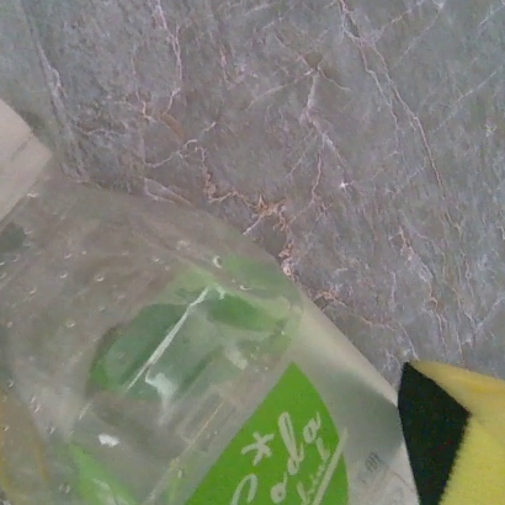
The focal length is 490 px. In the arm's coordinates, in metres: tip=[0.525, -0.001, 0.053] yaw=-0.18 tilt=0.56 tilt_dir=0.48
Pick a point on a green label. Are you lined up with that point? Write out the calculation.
Green label: at (283, 458)
Going straight down, the gripper lands at: (189, 389)
Gap right in the picture: about 0.008 m
Gap up in the picture: about -0.006 m
Picture right, in the arm's axes = (cos(yaw), sin(yaw)) = (cos(-0.18), sin(-0.18)) = (0.984, -0.179)
Picture up, in the arm's axes = (-sin(yaw), cos(yaw)) = (0.179, 0.984)
Move = gap right * picture right + gap up * picture up = 0.008 * (0.984, -0.179) + (-0.006) * (0.179, 0.984) = (0.007, -0.007) m
Target = tip + move = (0.525, -0.001) + (0.007, -0.007) = (0.532, -0.008) m
Length of the move = sqrt(0.007^2 + (-0.007)^2) = 0.010 m
Lined up (within 0.02 m)? 0.010 < 0.02, so yes
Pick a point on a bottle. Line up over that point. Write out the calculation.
Bottle: at (160, 368)
Going straight down, the gripper lands at: (189, 389)
Gap right in the picture: about -0.009 m
Gap up in the picture: about 0.009 m
Picture right, in the arm's axes = (cos(yaw), sin(yaw)) = (cos(-0.18), sin(-0.18)) = (0.984, -0.179)
Picture up, in the arm's axes = (-sin(yaw), cos(yaw)) = (0.179, 0.984)
Move = gap right * picture right + gap up * picture up = -0.009 * (0.984, -0.179) + 0.009 * (0.179, 0.984) = (-0.007, 0.010) m
Target = tip + move = (0.525, -0.001) + (-0.007, 0.010) = (0.518, 0.009) m
Length of the move = sqrt((-0.007)^2 + 0.010^2) = 0.012 m
Already lined up (within 0.02 m)? 0.012 < 0.02, so yes
